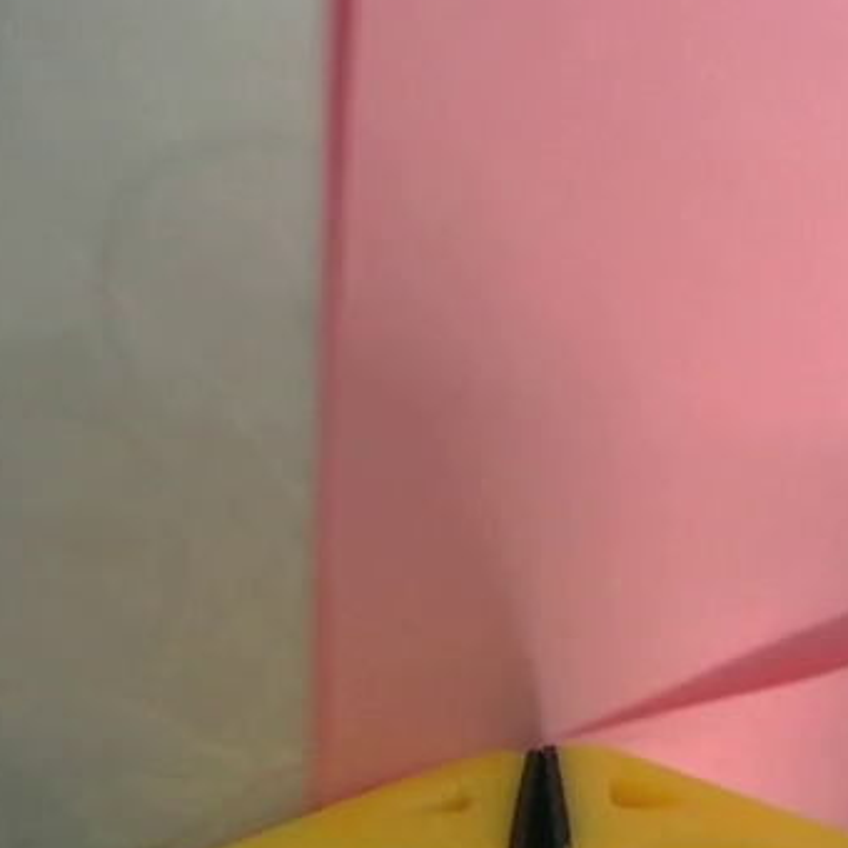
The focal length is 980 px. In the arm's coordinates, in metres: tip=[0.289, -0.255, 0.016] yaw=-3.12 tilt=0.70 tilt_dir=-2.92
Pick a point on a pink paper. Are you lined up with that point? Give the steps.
Pink paper: at (709, 101)
Spot straight below the gripper: (525, 784)
Gap right in the image ≈ 0.019 m
Gap up in the image ≈ 0.062 m
Image right, in the arm's axes = (cos(yaw), sin(yaw)) = (cos(-3.12), sin(-3.12)) = (-1.000, -0.022)
Image up, in the arm's axes = (-sin(yaw), cos(yaw)) = (0.022, -1.000)
Move = gap right × image right + gap up × image up = 0.019 × (-1.000, -0.022) + 0.062 × (0.022, -1.000) = (-0.018, -0.062) m
Goal = tip + move = (0.289, -0.255) + (-0.018, -0.062) = (0.271, -0.317) m
Length of the move = √((-0.018)² + (-0.062)²) = 0.065 m
Lined up (within 0.02 m)? 0.065 ≥ 0.02, so no
